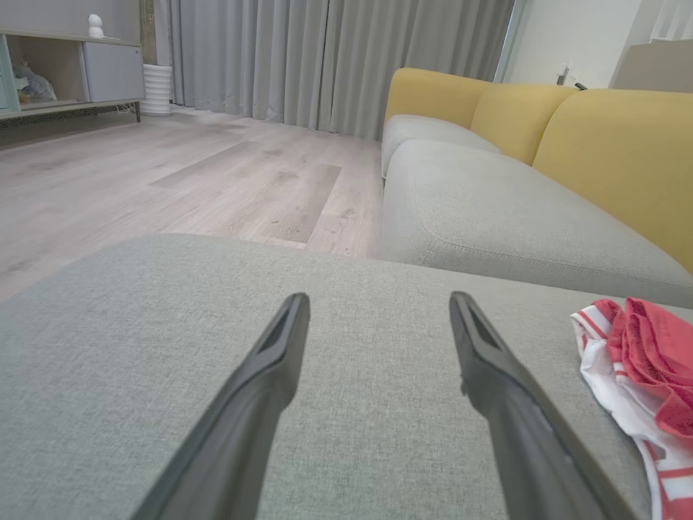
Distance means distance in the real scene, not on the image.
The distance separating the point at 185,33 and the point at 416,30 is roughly 2.05 m.
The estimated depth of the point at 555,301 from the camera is 0.35 m.
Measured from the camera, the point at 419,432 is 0.18 m away.
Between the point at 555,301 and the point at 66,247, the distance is 1.20 m.
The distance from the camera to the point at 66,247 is 1.02 m.
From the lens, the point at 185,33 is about 3.29 m away.
